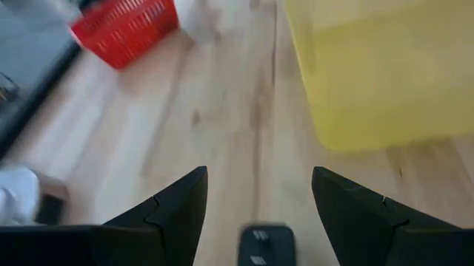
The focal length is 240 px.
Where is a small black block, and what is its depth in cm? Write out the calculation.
Location: (267, 244)
Edges: (239, 244), (294, 244)
Size in pixels = 294 − 239 = 55 px
Actual size ≈ 3.0 cm
Distance = focal length × actual size ÷ size in pixels = 240 × 3.0 ÷ 55 = 13.1 cm
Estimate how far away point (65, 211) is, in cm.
23.5
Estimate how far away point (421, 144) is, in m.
0.17
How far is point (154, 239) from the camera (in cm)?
5.4
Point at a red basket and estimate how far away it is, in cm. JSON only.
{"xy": [127, 29], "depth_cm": 33.4}
